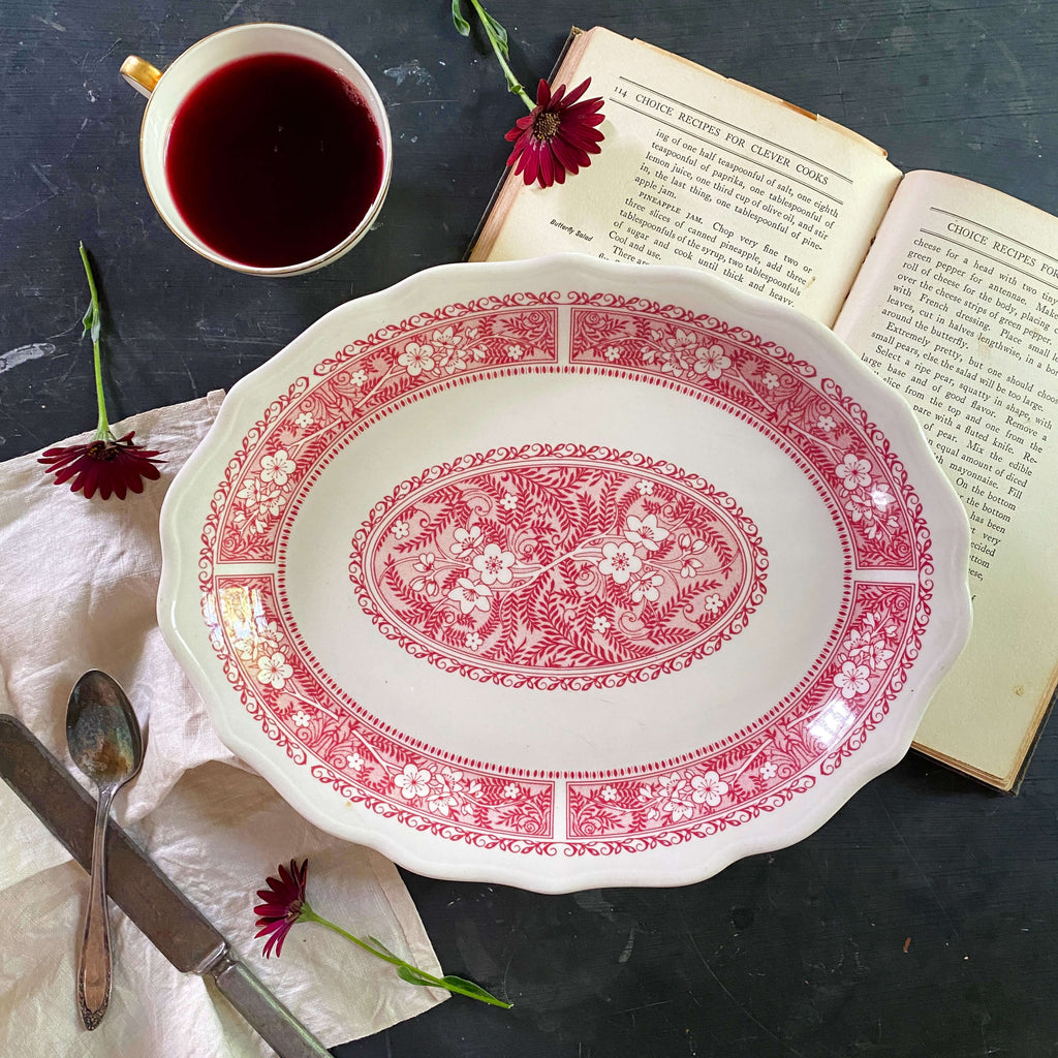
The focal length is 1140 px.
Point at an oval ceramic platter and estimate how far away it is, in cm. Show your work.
Position in the image: (565, 573)
Endpoints: (165, 567), (965, 580)
Size in pixels = √((965 − 165)² + (580 − 567)²) = 800 px
Physical size ≈ 31.4 cm
Depth = focal length × physical size / size in pixels = 1140 × 31.4 / 800 = 44.7 cm
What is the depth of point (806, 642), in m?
0.454
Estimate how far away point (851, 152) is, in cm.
45.6
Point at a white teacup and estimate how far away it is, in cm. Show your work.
Position in the image: (206, 64)
Endpoints: (121, 71), (390, 177)
Size in pixels = √((390 − 121)² + (177 − 71)²) = 289 px
Physical size ≈ 10.8 cm
Depth = focal length × physical size / size in pixels = 1140 × 10.8 / 289 = 42.6 cm
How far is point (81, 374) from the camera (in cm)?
47.4
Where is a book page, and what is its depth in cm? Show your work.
Position in the image: (702, 183)
Endpoints: (511, 177), (882, 212)
Size in pixels = √((882 − 511)² + (212 − 177)²) = 373 px
Physical size ≈ 15.0 cm
Depth = focal length × physical size / size in pixels = 1140 × 15.0 / 373 = 45.8 cm
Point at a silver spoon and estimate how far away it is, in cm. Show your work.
Position in the image: (107, 770)
Endpoints: (92, 1027), (101, 672)
Size in pixels = √((101 − 92)² + (1027 − 672)²) = 355 px
Physical size ≈ 14.3 cm
Depth = focal length × physical size / size in pixels = 1140 × 14.3 / 355 = 45.9 cm
